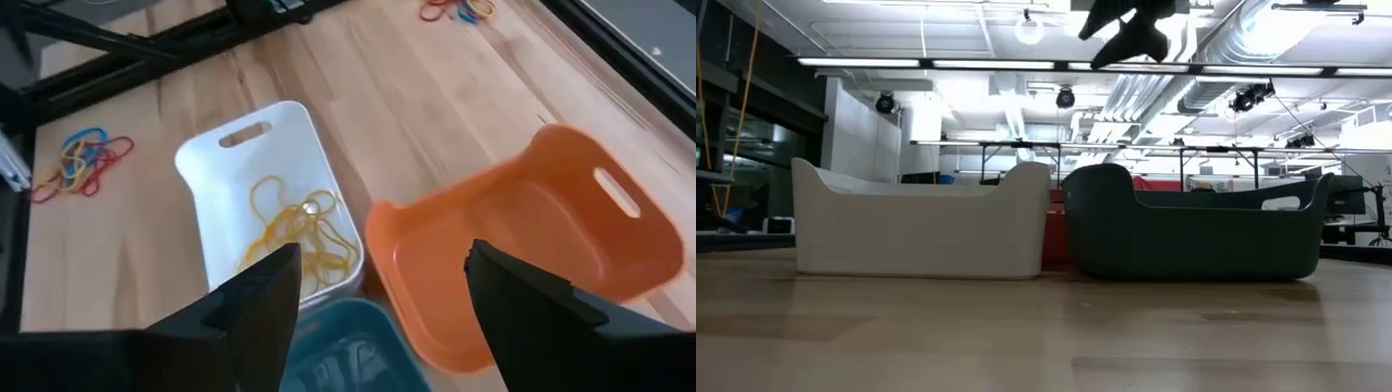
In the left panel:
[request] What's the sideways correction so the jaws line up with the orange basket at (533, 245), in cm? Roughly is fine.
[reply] Right by 16cm.
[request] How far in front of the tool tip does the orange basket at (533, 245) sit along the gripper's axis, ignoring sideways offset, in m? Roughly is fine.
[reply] Approx. 0.20m.
